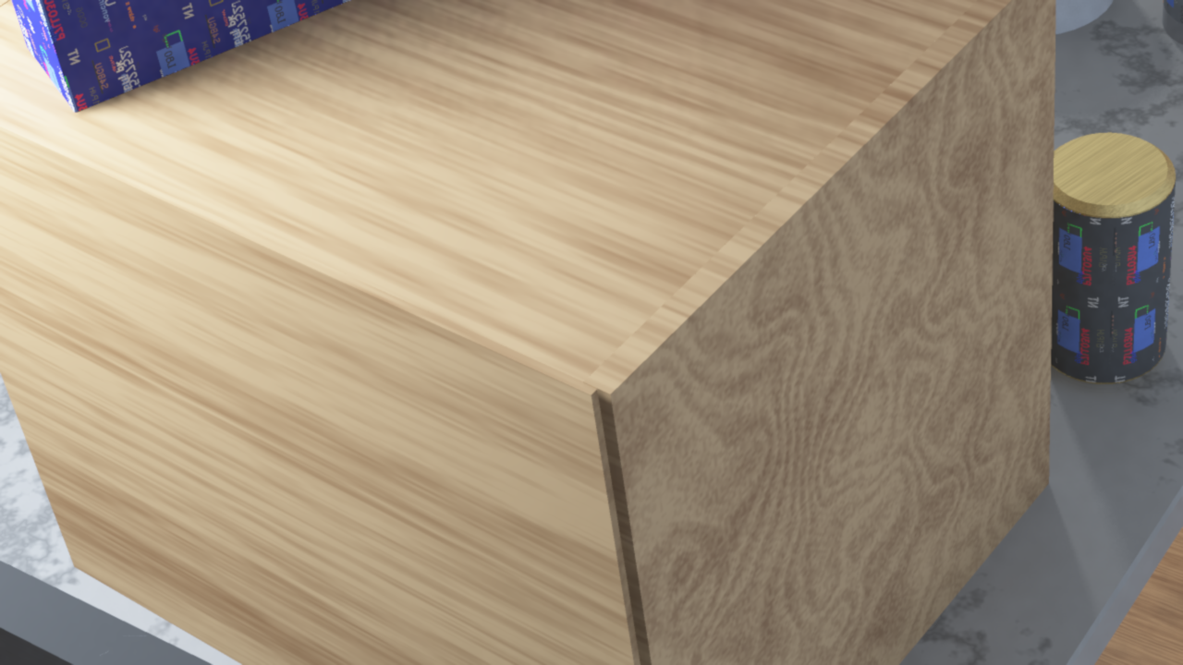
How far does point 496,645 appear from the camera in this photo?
101.9 cm

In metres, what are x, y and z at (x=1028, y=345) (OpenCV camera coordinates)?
(0.205, 0.006, 1.147)

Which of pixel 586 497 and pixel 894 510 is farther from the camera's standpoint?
pixel 894 510

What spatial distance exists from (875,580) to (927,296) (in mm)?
142

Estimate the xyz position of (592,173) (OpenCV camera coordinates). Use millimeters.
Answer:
(1, -62, 950)

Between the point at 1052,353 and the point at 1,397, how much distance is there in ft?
1.911

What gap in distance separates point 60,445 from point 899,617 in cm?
41.1

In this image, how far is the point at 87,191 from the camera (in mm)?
1005

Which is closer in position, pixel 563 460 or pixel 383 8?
pixel 563 460

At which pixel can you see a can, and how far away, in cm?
[1110, 257], 121.7 cm

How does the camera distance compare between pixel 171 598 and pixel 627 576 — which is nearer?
pixel 627 576

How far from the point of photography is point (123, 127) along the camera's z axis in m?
1.009

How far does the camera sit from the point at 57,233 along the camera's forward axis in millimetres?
1046

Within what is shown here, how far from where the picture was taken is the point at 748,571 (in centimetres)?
99.3

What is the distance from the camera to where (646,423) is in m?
0.883

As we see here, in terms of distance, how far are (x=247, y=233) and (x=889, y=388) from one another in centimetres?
28.4

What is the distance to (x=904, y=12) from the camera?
1.005 metres

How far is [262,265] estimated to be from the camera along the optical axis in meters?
0.950
